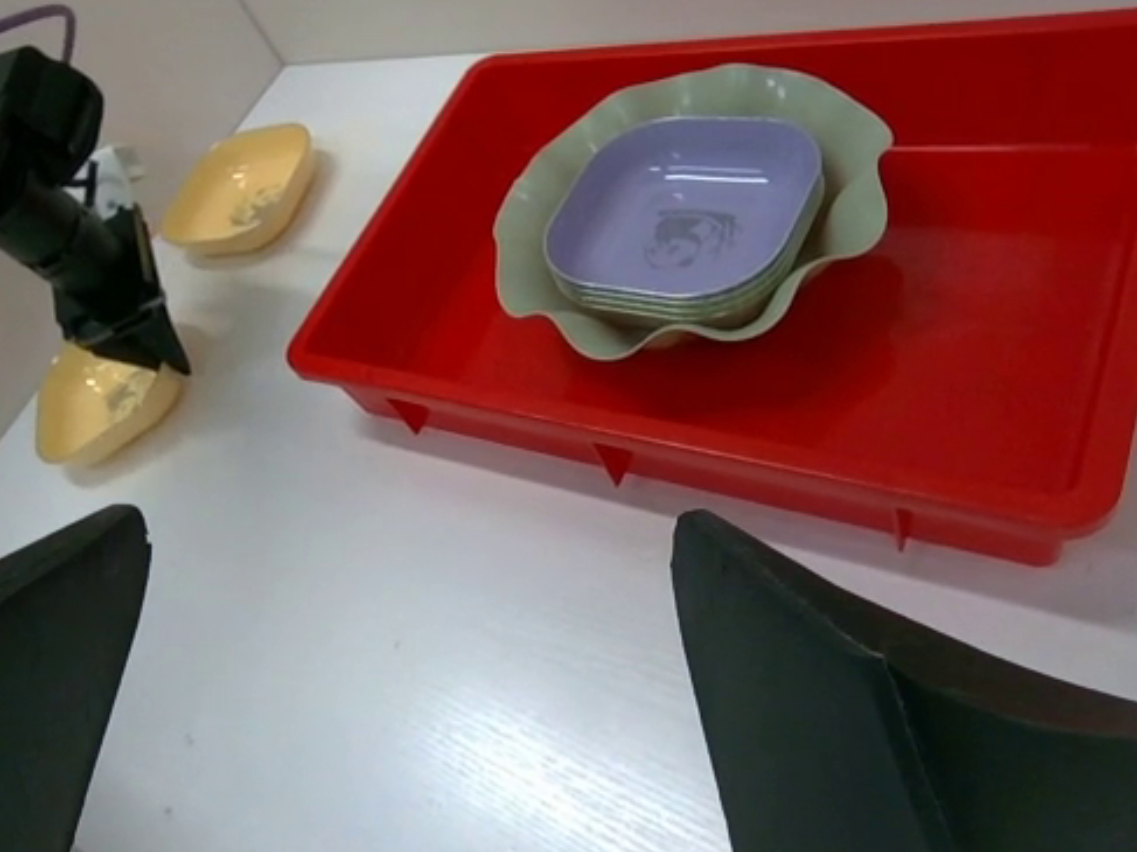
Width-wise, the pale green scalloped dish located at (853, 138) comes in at 21.4cm.
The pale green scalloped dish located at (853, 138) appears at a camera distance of 49.5cm.
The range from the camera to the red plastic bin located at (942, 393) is 45.4cm.
